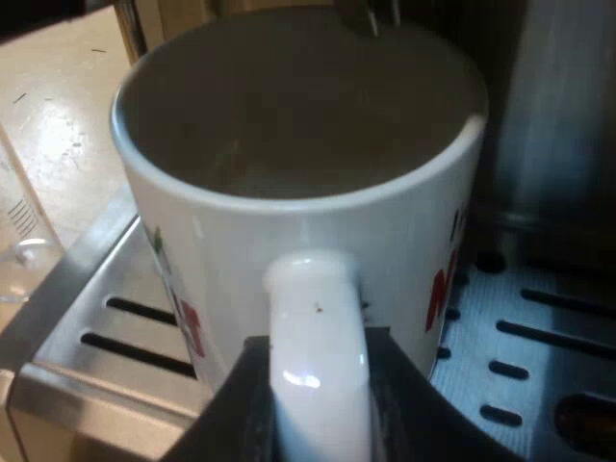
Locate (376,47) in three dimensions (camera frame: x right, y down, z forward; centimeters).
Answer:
(1.6, -5.1, 15.6)

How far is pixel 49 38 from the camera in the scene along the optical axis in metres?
0.455

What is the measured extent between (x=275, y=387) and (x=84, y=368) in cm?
12.9

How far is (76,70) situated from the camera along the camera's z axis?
16.58 inches

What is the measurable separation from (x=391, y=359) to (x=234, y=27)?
0.101 meters

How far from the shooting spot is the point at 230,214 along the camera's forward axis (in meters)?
0.104

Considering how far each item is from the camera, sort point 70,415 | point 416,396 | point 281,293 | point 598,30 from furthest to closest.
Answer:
1. point 70,415
2. point 598,30
3. point 281,293
4. point 416,396

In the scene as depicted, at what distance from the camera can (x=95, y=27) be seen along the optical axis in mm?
460

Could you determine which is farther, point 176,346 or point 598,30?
point 176,346

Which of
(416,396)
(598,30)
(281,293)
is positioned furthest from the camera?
(598,30)

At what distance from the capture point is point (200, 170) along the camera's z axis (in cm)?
16.2

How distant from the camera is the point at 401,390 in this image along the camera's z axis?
0.277ft

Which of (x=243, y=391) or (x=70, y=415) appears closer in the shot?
(x=243, y=391)

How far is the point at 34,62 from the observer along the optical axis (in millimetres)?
434

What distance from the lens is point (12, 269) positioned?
0.901ft

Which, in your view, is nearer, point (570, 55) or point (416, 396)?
point (416, 396)

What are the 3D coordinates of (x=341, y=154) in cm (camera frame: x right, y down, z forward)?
(0.7, -2.6, 17.7)

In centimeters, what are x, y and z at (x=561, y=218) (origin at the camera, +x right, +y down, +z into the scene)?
(8.9, -0.9, 21.5)

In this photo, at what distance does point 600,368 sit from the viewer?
0.606 feet

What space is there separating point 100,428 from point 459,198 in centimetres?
13.2

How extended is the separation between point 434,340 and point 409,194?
73 millimetres

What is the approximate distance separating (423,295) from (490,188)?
9.4 centimetres

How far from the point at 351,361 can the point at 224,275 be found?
0.121 ft
